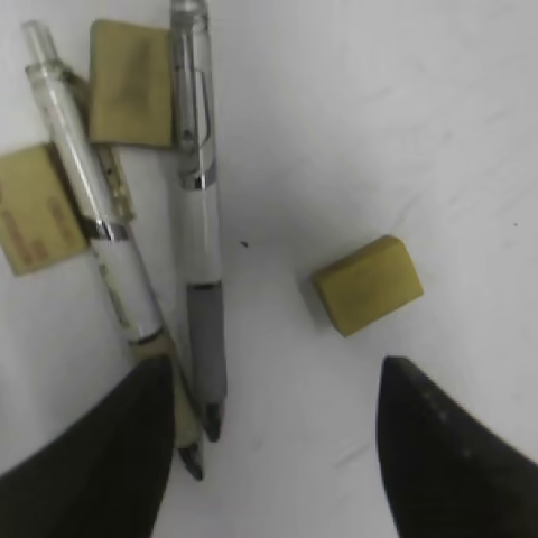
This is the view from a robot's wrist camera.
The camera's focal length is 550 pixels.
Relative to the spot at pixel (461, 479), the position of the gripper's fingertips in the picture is higher.
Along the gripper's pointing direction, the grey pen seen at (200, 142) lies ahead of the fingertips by 0.066 m.
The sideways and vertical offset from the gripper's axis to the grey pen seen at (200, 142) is 0.022 m left and 0.046 m up.
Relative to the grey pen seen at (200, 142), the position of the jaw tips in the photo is lower.
